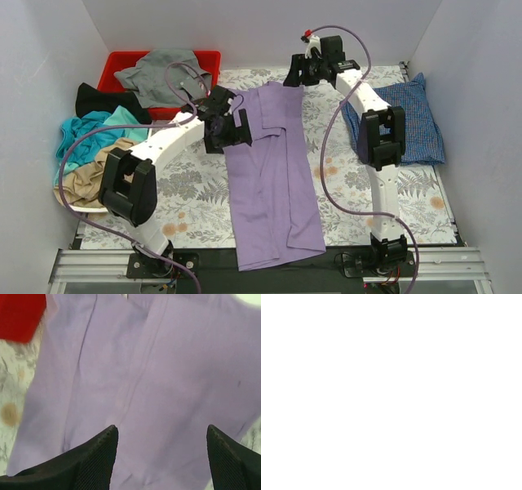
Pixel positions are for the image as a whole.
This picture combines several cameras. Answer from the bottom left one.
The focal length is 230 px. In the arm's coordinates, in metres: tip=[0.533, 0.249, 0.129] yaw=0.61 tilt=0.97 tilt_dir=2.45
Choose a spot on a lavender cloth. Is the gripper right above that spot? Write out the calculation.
Lavender cloth: at (169, 356)
Spot straight below the gripper: (199, 422)
Offset right in the picture ≈ -0.035 m
Offset up in the picture ≈ 0.074 m
Picture right, in the arm's axes = (cos(yaw), sin(yaw)) = (cos(0.61), sin(0.61)) = (0.820, 0.573)
Picture up, in the arm's axes = (-sin(yaw), cos(yaw)) = (-0.573, 0.820)
Move = offset right × picture right + offset up × picture up = -0.035 × (0.820, 0.573) + 0.074 × (-0.573, 0.820) = (-0.071, 0.041) m
Goal = tip + move = (0.533, 0.249) + (-0.071, 0.041) = (0.462, 0.290) m
Distance to move = √((-0.071)² + 0.041²) = 0.082 m
Lined up (within 0.02 m)? 0.082 ≥ 0.02, so no
